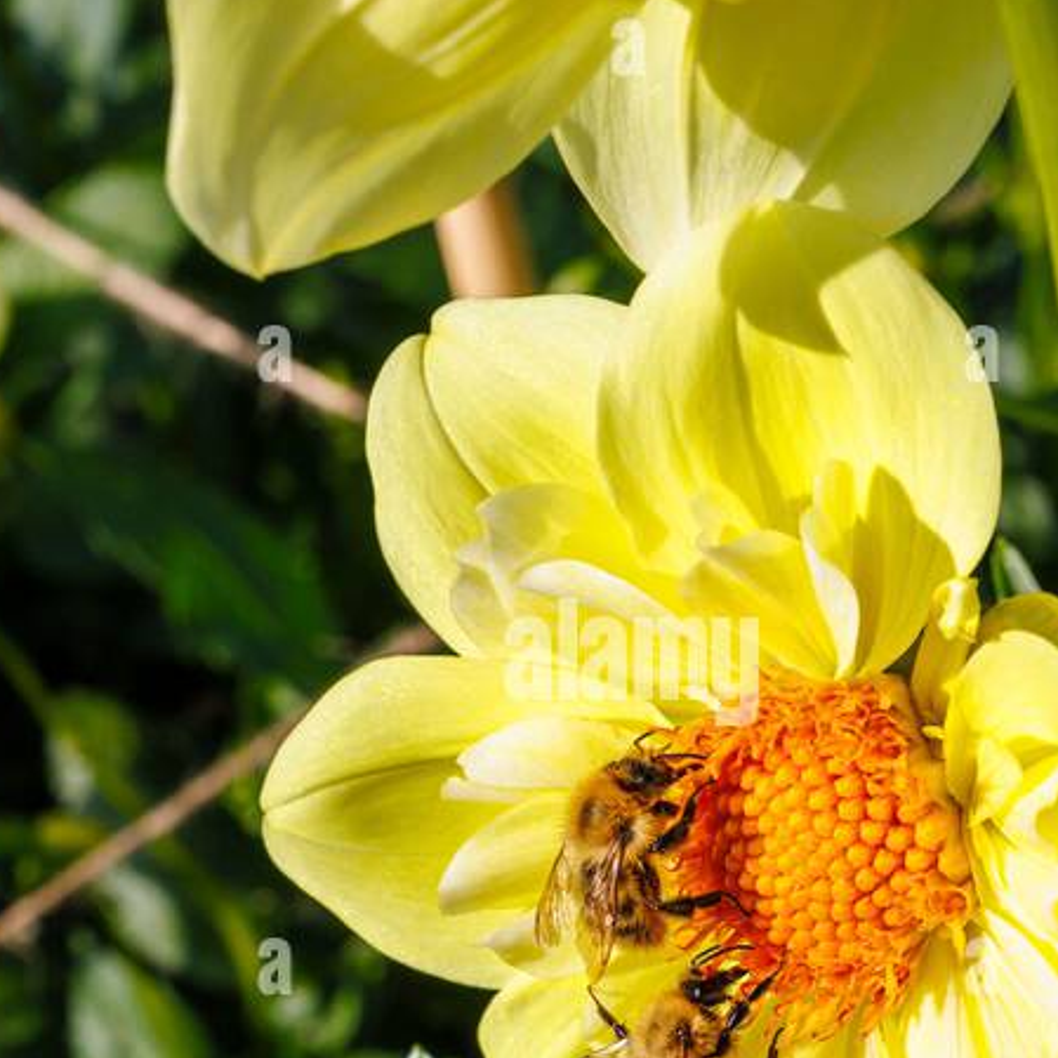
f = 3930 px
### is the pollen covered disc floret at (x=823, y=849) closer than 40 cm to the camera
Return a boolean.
true

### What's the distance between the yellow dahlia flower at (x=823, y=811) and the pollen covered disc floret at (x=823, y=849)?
around 0.2 cm

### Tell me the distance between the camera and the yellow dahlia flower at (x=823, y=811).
around 23.6 cm

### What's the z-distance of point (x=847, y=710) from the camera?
around 23.6 cm

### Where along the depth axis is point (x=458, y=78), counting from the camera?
around 21.3 cm

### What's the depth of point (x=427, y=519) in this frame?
around 24.3 cm

